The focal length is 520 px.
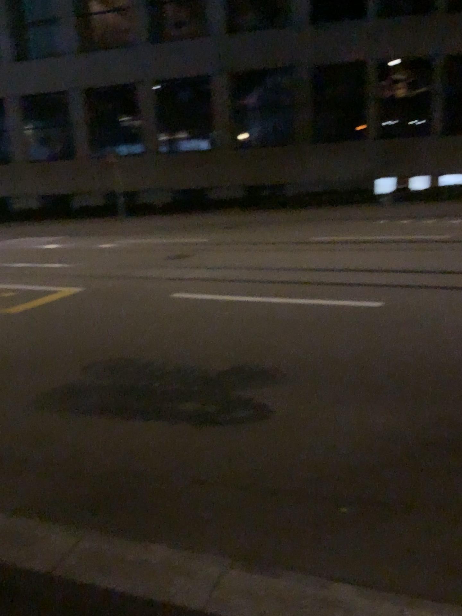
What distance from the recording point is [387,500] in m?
2.68

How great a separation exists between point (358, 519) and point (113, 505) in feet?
4.24

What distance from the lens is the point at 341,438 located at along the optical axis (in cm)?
331

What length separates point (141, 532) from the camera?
256cm

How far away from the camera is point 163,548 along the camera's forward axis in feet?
7.81

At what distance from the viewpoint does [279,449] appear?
3.24 metres

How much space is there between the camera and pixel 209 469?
121 inches

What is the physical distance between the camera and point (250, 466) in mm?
3078

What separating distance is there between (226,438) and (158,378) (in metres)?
1.25

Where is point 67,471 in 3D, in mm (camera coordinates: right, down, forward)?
(-998, 1046, 3174)

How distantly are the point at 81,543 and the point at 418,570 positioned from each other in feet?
4.98

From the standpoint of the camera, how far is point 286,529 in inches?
99.4

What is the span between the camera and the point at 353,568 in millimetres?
2240

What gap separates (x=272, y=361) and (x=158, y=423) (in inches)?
53.7

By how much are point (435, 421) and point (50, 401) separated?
2904 millimetres

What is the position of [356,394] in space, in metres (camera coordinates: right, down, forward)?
(0.95, 0.70, 3.89)

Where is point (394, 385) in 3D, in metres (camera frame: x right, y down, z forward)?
(1.27, 0.65, 3.99)
